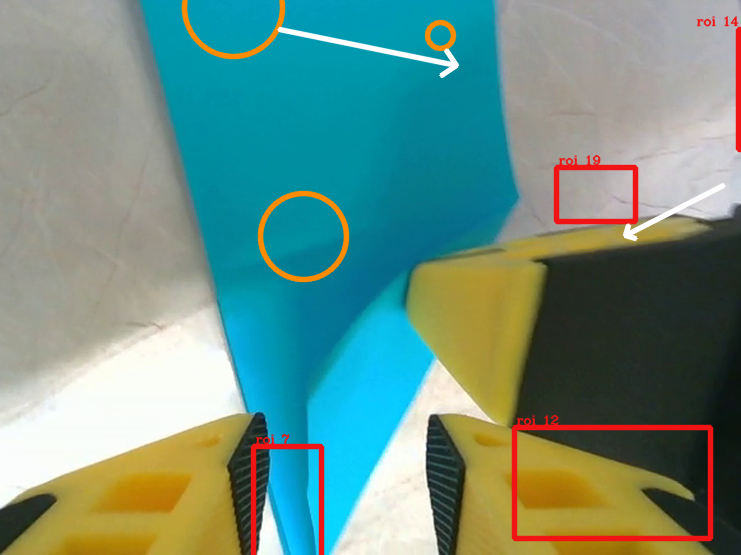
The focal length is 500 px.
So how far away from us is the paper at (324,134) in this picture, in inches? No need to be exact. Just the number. 5
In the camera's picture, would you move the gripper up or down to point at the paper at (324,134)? up
